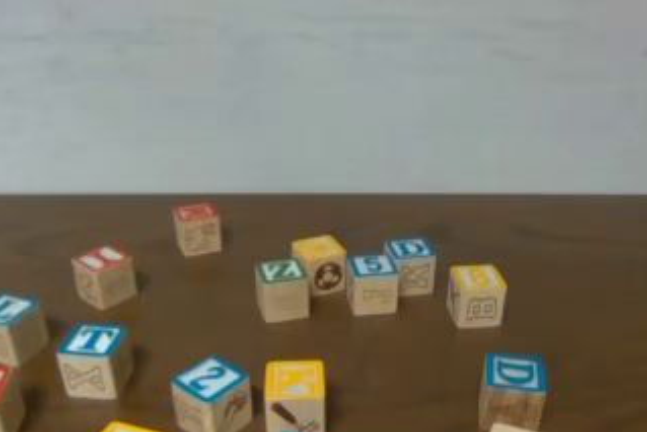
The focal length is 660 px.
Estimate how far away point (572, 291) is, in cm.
48.3
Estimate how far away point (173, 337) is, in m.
0.42
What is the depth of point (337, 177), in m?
0.62
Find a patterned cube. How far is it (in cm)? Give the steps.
Location: (209, 388)
Endpoints: (179, 423), (246, 378)
Apparent span = √((246 − 179)² + (423 − 378)²) = 81 px
Physical span ≈ 4.4 cm
Distance from the camera = focal length × physical span ÷ apparent span = 660 × 4.4 ÷ 81 = 35.9 cm
